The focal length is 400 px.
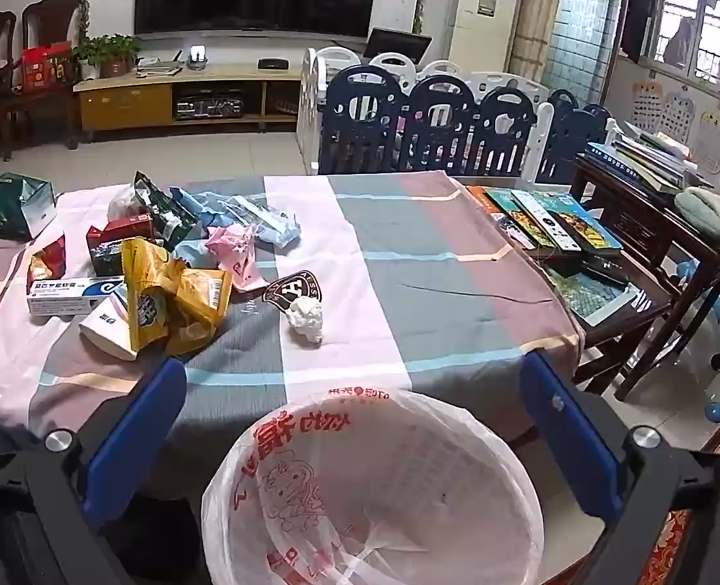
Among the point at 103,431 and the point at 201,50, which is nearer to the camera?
the point at 103,431

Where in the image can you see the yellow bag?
[167,303]

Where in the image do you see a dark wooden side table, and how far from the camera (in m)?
[653, 208], 0.806 m

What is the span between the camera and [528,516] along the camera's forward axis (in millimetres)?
292

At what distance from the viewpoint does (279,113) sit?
2352mm

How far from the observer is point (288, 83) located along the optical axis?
224.7 centimetres

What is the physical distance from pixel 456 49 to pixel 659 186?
2159mm

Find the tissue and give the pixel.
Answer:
(305, 318)

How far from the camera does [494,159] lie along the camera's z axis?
1.941 meters

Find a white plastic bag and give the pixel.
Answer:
(373,520)

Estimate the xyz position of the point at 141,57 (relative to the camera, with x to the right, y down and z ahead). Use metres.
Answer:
(-1.509, -1.554, 2.096)

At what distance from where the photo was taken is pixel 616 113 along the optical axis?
3043mm

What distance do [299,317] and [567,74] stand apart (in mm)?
3005

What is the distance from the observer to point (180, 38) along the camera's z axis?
2.114 m

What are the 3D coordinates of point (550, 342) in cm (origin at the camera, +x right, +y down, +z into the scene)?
(25.2, 7.2, 49.1)

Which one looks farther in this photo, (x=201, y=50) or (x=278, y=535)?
(x=201, y=50)

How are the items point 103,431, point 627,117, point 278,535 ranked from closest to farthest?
1. point 103,431
2. point 278,535
3. point 627,117

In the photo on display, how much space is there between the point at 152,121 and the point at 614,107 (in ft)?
13.127

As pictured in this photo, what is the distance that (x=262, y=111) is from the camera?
2292mm

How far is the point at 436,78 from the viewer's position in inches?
62.55

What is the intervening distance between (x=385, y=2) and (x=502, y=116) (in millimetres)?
1427
